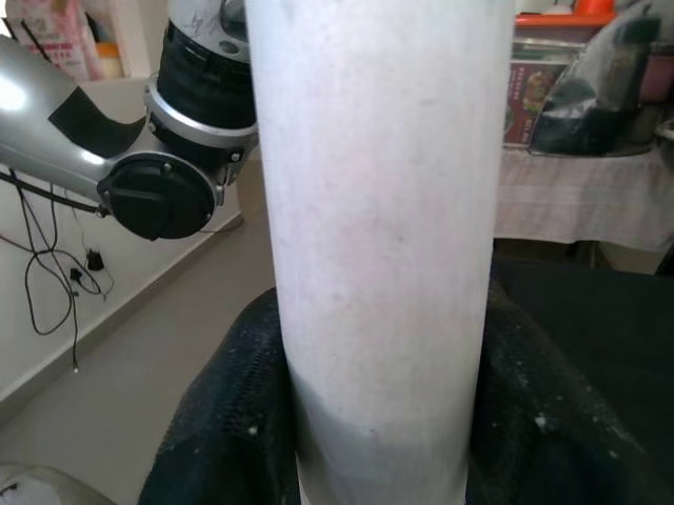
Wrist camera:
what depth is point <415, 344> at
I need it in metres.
0.058 metres

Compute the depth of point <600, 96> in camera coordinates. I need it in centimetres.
69.6 centimetres

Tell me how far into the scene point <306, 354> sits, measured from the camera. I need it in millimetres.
62 millimetres

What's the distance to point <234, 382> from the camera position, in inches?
2.4 inches

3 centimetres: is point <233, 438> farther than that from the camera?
Yes

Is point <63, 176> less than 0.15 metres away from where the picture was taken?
No

